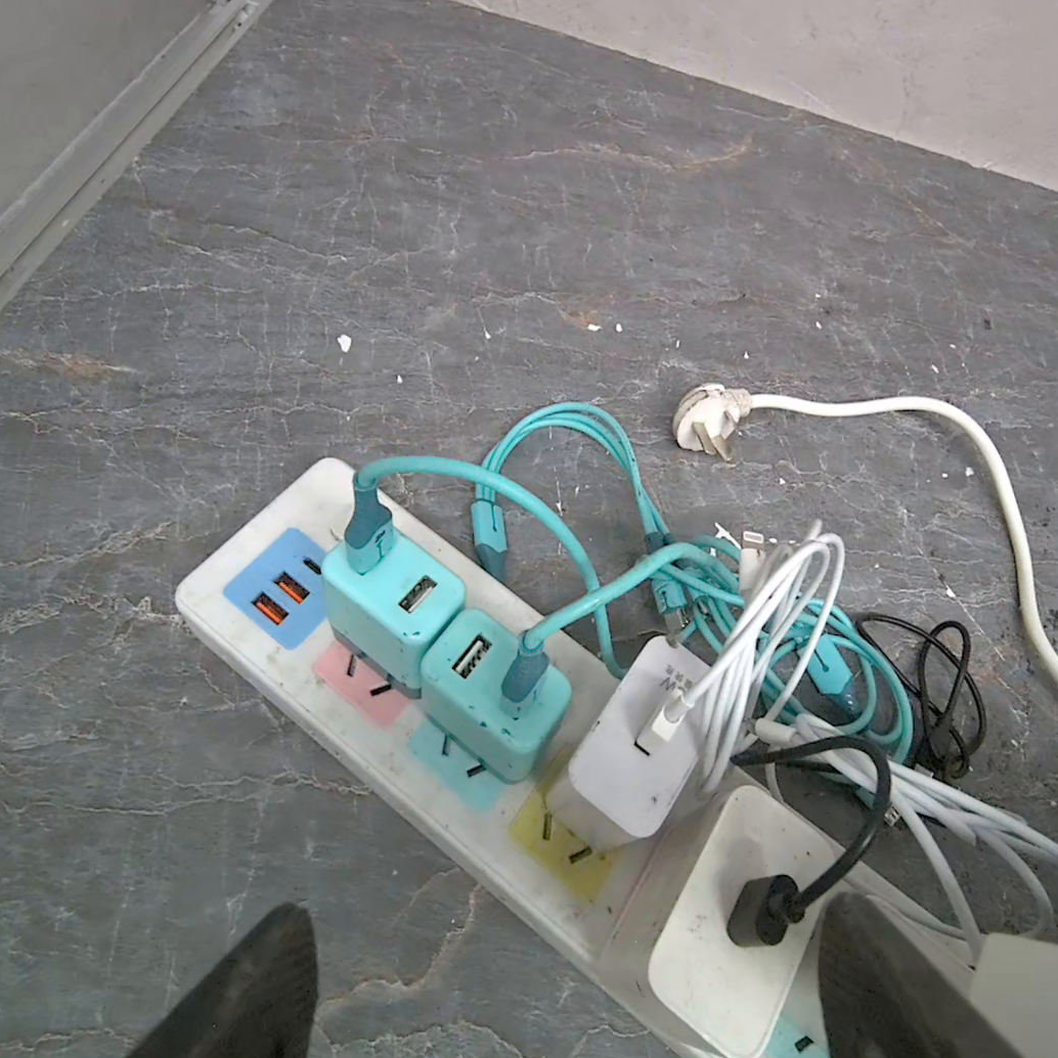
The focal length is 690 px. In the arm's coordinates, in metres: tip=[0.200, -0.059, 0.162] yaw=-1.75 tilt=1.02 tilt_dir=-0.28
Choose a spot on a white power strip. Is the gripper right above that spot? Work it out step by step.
White power strip: pixel (287, 499)
Where the gripper would land: (490, 981)
Offset right in the image: about -0.088 m
Offset up in the image: about 0.149 m
Image right, in the arm's axes = (cos(yaw), sin(yaw)) = (cos(-1.75), sin(-1.75)) = (-0.178, -0.984)
Image up, in the arm's axes = (-sin(yaw), cos(yaw)) = (0.984, -0.178)
Move = offset right * image right + offset up * image up = -0.088 * (-0.178, -0.984) + 0.149 * (0.984, -0.178) = (0.162, 0.060) m
Target = tip + move = (0.200, -0.059) + (0.162, 0.060) = (0.362, 0.001) m
Length of the move = sqrt(0.162^2 + 0.060^2) = 0.173 m
Lined up (within 0.02 m)? 0.173 >= 0.02, so no
